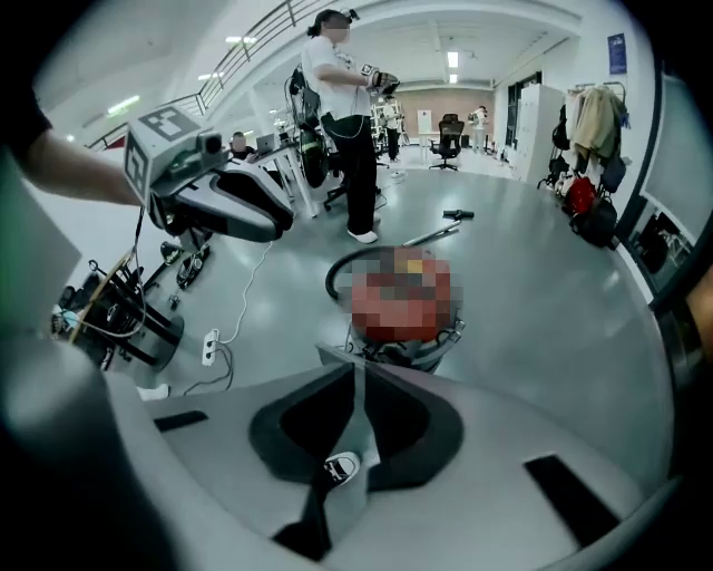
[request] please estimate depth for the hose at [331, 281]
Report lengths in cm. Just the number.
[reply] 103.6
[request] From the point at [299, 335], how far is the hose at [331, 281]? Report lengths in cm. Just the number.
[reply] 37.3
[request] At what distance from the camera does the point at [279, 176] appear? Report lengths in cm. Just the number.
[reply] 224.3
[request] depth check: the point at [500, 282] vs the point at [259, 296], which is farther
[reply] point at [259, 296]
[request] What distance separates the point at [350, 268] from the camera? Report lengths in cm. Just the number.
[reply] 110.0
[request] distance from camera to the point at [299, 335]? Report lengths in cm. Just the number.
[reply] 84.0
